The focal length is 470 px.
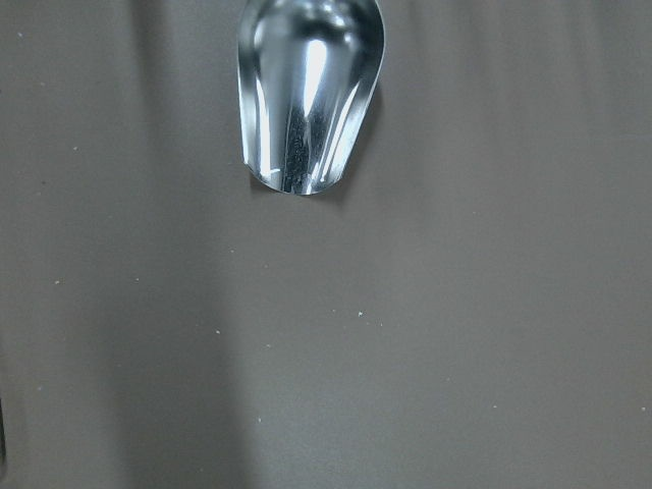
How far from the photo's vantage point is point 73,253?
0.33 meters

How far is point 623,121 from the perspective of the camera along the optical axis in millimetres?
357

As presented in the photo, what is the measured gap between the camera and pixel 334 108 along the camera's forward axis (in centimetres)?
32.0

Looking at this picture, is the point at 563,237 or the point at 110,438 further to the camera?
the point at 563,237

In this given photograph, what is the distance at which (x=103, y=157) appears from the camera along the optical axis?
1.105ft

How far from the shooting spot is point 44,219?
33.3 cm

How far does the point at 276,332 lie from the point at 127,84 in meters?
0.21

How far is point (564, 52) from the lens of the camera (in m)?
0.36

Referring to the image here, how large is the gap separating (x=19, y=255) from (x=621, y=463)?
0.46 m

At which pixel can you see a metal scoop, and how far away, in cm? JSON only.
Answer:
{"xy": [308, 93], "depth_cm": 31.8}

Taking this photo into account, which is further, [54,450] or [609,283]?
[609,283]

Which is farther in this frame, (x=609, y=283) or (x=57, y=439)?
(x=609, y=283)

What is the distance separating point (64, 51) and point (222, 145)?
0.431ft

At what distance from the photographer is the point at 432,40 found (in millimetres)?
352

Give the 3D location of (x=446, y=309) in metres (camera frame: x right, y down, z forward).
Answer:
(0.088, 0.049, 0.346)

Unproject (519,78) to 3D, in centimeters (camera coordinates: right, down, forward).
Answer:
(14.4, -12.4, 35.4)

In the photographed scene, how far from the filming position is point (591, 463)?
1.142 feet

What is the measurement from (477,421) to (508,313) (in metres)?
0.08
